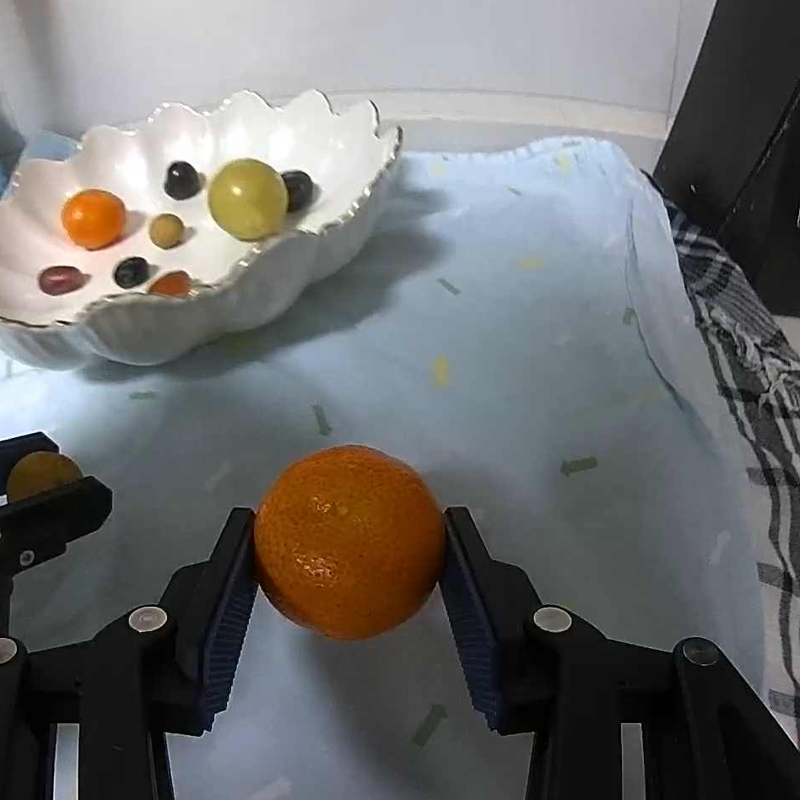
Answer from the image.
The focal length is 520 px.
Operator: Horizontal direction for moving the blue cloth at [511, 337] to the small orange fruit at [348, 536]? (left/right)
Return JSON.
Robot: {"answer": "left"}
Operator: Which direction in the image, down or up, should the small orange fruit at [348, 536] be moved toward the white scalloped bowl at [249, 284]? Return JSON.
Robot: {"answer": "up"}
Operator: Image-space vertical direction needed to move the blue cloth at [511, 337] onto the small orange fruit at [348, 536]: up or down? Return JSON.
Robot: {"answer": "down"}
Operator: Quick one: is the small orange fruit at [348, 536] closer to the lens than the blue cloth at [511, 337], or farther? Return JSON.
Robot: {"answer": "closer"}
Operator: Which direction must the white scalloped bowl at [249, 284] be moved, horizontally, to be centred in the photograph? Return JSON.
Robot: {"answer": "right"}
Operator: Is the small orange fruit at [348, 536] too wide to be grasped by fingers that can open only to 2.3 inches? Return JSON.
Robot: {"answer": false}
